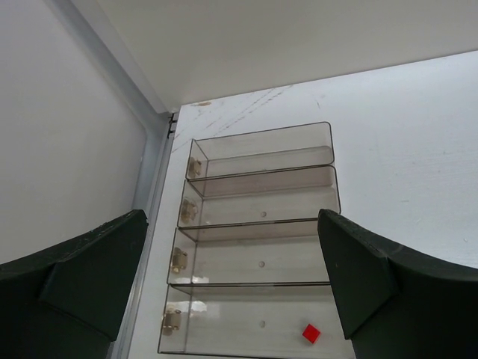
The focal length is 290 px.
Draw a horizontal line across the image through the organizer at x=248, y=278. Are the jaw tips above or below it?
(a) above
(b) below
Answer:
(a)
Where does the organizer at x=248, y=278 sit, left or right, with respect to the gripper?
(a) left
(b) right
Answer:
(b)
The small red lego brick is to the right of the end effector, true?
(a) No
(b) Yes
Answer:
(b)
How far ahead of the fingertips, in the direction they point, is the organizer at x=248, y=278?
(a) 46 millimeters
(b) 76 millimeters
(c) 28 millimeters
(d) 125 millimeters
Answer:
(b)
